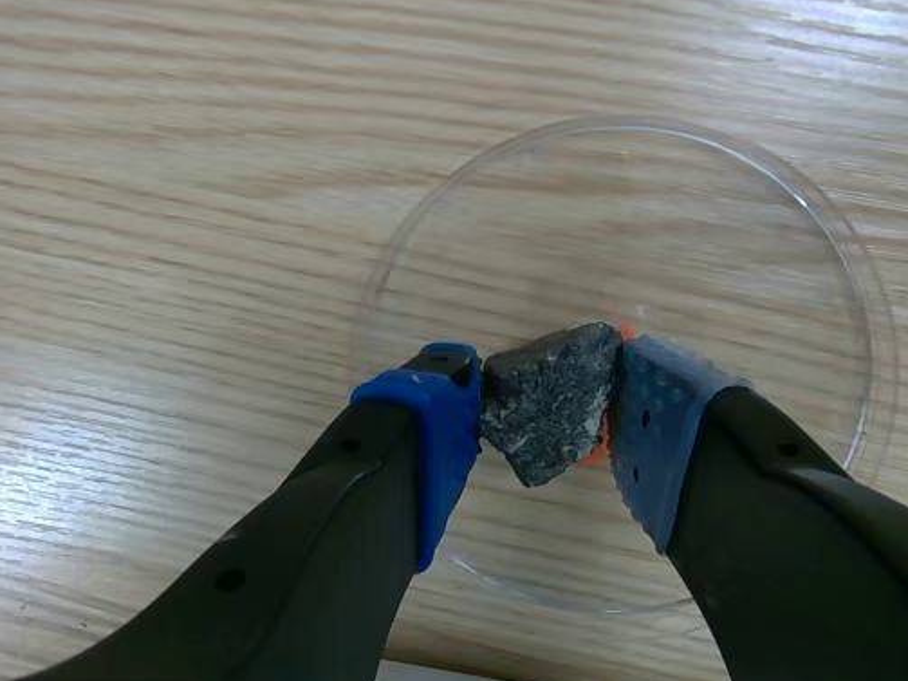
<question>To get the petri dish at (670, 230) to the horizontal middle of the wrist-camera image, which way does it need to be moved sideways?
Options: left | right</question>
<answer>left</answer>
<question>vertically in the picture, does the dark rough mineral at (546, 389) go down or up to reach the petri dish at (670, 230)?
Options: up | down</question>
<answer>up</answer>
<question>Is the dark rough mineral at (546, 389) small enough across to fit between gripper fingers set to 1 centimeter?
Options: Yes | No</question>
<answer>No</answer>
